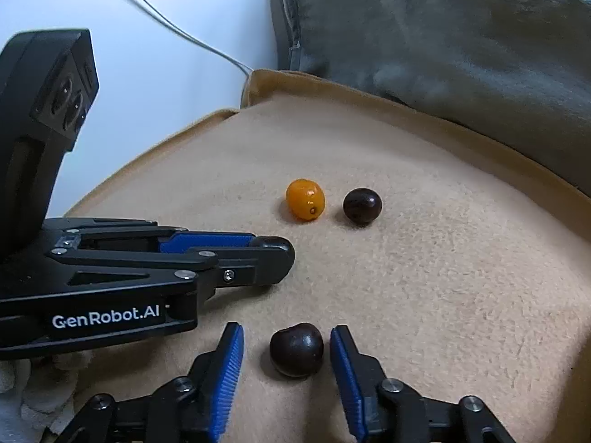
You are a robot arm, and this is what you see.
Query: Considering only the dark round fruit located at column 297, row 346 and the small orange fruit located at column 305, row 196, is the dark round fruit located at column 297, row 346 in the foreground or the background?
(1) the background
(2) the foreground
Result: (2) the foreground
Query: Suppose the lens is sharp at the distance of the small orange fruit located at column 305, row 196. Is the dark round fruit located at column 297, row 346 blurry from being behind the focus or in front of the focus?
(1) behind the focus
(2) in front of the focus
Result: (2) in front of the focus
